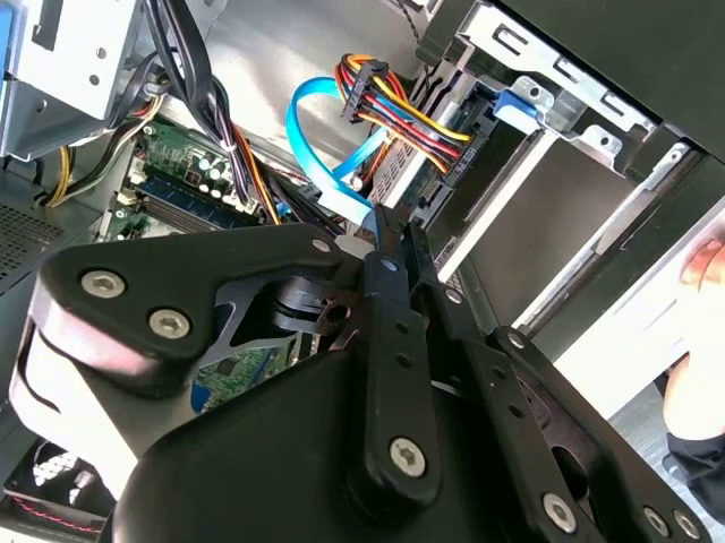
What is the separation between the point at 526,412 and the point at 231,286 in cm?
6.2

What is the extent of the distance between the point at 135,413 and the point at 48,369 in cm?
1.9

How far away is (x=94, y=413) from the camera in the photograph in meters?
0.067

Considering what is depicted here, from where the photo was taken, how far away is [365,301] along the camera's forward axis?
10.2 cm

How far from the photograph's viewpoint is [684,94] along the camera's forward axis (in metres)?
0.153

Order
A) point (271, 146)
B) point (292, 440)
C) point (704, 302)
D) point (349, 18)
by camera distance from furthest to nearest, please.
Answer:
1. point (704, 302)
2. point (271, 146)
3. point (349, 18)
4. point (292, 440)

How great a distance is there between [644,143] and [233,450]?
0.586 ft

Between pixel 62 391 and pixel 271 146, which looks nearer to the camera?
pixel 62 391

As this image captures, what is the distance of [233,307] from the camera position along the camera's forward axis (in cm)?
9.4

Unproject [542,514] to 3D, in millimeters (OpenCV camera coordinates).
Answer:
(26, 35, 63)

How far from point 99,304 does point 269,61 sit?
0.925 feet

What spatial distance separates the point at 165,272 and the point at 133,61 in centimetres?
21.8

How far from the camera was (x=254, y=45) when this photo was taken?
301 millimetres

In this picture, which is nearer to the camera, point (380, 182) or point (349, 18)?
point (380, 182)

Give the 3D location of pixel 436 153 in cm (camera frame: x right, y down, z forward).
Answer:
(3.0, -4.5, 17.6)

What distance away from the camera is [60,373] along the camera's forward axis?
0.070 metres

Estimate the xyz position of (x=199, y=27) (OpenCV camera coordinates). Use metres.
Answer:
(-0.088, -0.132, 0.242)

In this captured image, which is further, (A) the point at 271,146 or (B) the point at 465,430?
(A) the point at 271,146

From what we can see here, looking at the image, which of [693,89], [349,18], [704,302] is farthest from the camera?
[704,302]

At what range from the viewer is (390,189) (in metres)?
0.206

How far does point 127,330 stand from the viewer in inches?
2.60

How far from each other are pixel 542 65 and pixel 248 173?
17.8cm

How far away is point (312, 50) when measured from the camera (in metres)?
0.303
